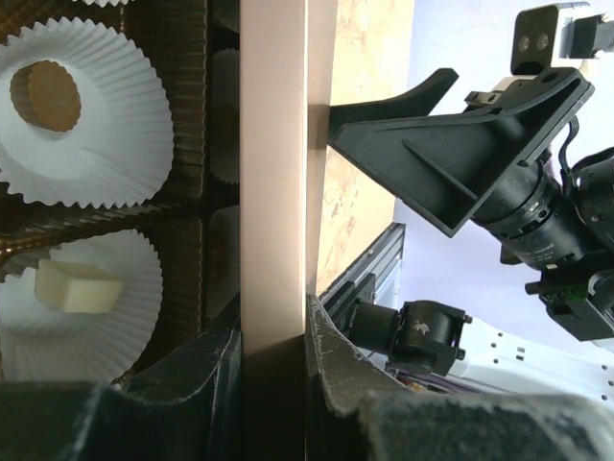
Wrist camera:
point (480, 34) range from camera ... 26.1 inches
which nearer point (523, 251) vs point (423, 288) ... point (523, 251)
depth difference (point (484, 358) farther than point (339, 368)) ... 15.6 inches
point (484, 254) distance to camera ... 30.1 inches
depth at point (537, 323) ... 29.7 inches
